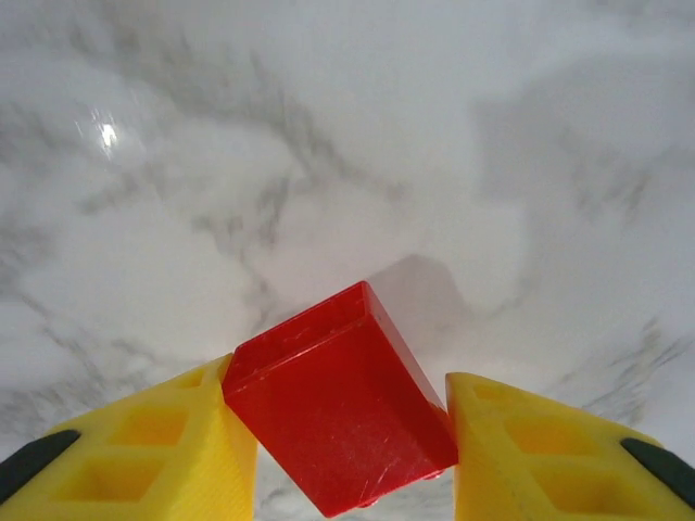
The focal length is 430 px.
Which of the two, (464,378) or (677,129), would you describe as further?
(677,129)

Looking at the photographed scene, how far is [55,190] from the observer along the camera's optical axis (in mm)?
104

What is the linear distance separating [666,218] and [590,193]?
22 millimetres

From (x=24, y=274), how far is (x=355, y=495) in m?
0.099

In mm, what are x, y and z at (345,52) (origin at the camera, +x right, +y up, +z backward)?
(0, 48, -98)

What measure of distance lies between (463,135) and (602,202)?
0.041m

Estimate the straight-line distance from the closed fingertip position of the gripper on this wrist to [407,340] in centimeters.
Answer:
2.8

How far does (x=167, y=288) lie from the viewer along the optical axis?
0.111 m

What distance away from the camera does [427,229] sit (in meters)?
0.109

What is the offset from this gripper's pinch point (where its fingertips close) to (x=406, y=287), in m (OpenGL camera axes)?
(0.015, 0.022, -0.018)

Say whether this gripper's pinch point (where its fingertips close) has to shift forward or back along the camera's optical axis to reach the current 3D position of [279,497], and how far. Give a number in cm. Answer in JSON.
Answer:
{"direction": "forward", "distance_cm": 3.4}

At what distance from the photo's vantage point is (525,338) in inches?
4.63

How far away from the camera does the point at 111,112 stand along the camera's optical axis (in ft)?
0.327

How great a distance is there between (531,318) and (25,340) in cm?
13.7

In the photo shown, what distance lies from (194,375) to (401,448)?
44mm

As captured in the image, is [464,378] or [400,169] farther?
[400,169]

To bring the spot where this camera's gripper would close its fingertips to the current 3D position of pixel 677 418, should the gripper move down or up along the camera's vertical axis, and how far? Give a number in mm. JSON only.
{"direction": "down", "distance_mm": 18}

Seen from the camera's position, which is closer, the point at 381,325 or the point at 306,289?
the point at 381,325

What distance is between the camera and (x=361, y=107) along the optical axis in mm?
101

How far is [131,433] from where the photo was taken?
0.217 ft

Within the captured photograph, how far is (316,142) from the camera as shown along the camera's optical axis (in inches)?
4.05

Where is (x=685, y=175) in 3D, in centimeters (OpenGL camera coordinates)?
(8.7, 2.1, -10.7)

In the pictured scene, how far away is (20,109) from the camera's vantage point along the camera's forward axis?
0.324 ft

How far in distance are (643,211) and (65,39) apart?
146mm

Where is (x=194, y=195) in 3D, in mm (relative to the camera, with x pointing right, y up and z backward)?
(-37, 16, -105)
